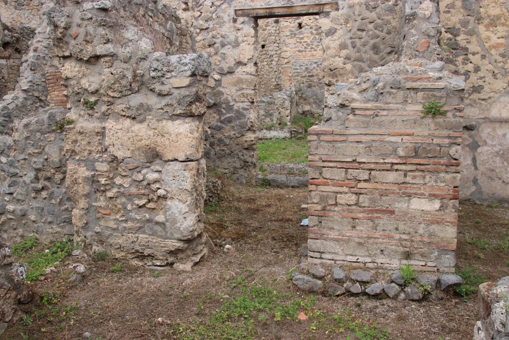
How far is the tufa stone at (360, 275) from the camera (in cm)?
378.7
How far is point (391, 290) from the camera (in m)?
3.693
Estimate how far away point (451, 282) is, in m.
3.676
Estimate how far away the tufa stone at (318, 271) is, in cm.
391.0
